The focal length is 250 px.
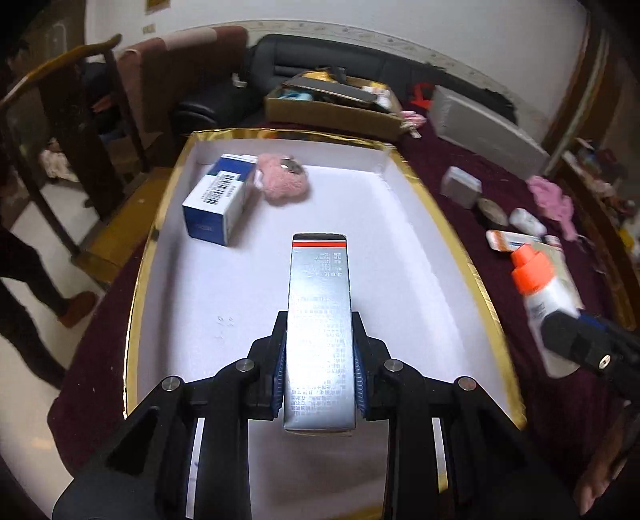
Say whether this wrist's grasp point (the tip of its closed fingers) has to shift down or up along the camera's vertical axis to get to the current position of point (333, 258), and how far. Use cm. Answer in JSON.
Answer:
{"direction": "up", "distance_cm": 3.6}

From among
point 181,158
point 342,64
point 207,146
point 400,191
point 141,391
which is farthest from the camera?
point 342,64

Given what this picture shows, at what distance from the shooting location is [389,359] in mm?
80

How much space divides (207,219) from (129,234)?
0.534m

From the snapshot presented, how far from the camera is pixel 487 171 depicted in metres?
0.395

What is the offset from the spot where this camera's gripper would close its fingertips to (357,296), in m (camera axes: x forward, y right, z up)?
(0.051, 0.030, 0.009)

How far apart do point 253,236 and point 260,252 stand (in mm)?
17

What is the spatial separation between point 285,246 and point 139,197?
0.665 m

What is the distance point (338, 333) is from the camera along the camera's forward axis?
0.098 metres

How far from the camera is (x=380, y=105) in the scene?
0.344 meters

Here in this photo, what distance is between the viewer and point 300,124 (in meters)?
0.330

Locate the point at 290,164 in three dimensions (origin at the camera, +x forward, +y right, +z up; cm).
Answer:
(22.0, -2.5, 9.2)

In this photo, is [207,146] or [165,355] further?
[207,146]

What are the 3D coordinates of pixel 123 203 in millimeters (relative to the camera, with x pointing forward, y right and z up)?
(563, -585, 178)

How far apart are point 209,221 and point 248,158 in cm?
7.5

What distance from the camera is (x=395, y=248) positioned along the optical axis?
0.217 metres

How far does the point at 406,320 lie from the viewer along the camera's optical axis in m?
0.177

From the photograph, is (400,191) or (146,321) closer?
(146,321)

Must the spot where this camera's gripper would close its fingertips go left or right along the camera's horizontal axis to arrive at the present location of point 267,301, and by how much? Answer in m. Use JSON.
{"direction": "left", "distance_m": 0.034}

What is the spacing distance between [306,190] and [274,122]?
0.174 m

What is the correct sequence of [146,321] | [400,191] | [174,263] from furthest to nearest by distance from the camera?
[400,191] > [174,263] > [146,321]

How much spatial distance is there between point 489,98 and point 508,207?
1.408 meters

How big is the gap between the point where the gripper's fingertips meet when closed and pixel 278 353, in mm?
46

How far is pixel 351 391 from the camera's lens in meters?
0.086

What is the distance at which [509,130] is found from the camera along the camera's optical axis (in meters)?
0.348

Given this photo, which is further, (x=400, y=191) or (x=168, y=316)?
(x=400, y=191)

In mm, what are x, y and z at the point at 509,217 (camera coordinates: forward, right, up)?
(309, 314, 72)
